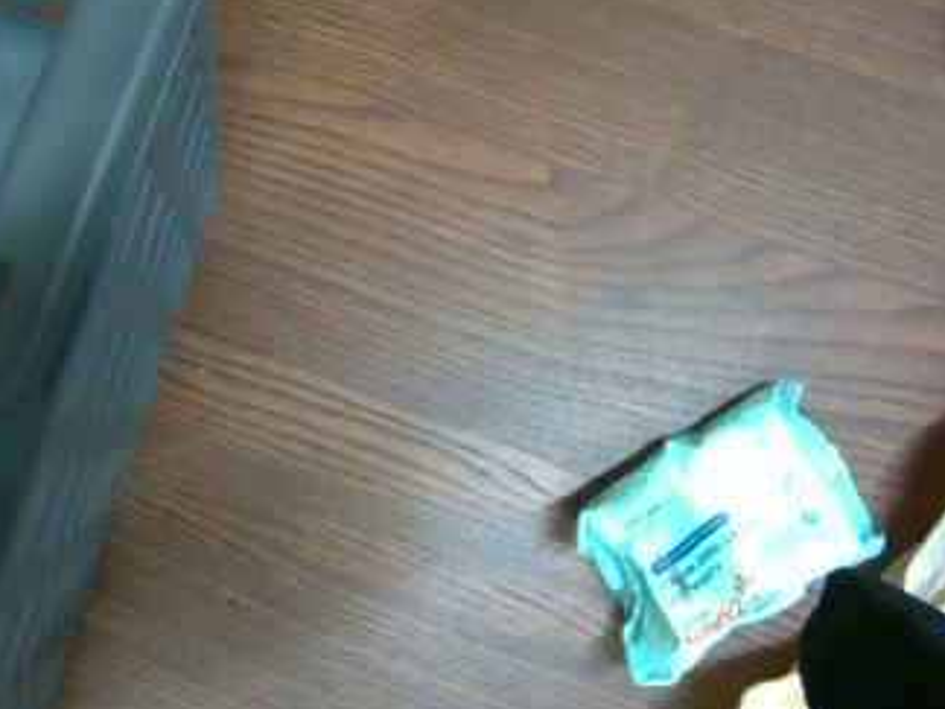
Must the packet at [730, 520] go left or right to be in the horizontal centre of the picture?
Left.
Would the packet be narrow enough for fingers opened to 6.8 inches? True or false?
True.
